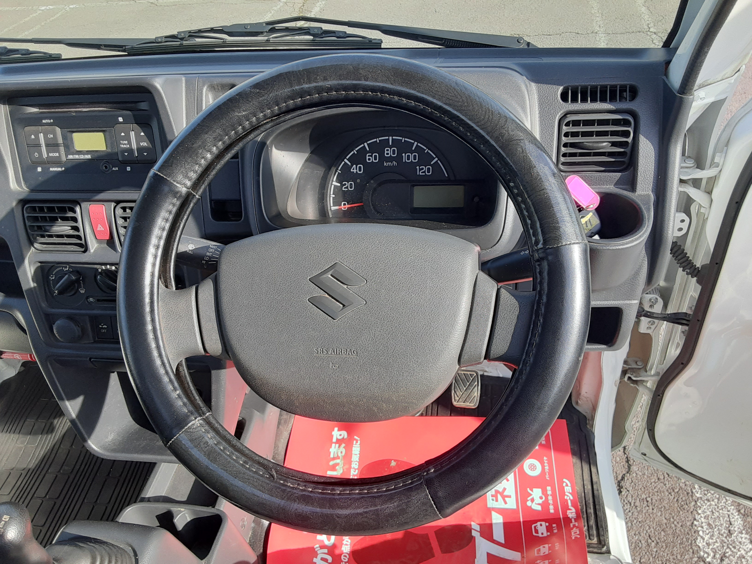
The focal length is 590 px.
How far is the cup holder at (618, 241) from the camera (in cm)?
62.3
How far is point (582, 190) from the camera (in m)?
0.603
